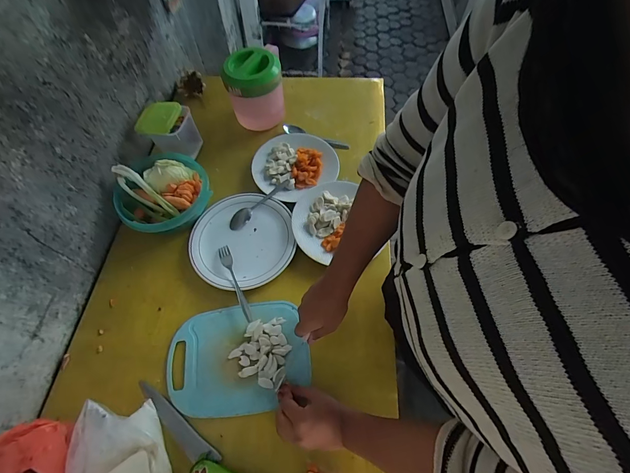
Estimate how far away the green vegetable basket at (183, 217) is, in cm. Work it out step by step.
Edges: (112, 193), (212, 193)
Physical size across the view ≈ 21.4 cm
Apparent size = 212 − 112 = 100 px
Focal length ≈ 320 px
Distance from the camera = focal length × physical size / apparent size = 320 × 21.4 / 100 = 68.5 cm
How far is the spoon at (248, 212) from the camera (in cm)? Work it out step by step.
Edges: (232, 230), (286, 179)
Physical size across the view ≈ 16.6 cm
Apparent size = √((286 − 232)² + (230 − 179)²) = 74 px
Distance from the camera = focal length × physical size / apparent size = 320 × 16.6 / 74 = 71.8 cm
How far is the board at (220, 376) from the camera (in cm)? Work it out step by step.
Edges: (166, 360), (311, 359)
Physical size across the view ≈ 25.6 cm
Apparent size = √((311 − 166)² + (360 − 359)²) = 145 px
Distance from the camera = focal length × physical size / apparent size = 320 × 25.6 / 145 = 56.5 cm
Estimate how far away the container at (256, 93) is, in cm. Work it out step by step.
Edges: (253, 47), (253, 131)
Physical size across the view ≈ 20.7 cm
Apparent size = 131 − 47 = 84 px
Distance from the camera = focal length × physical size / apparent size = 320 × 20.7 / 84 = 78.9 cm
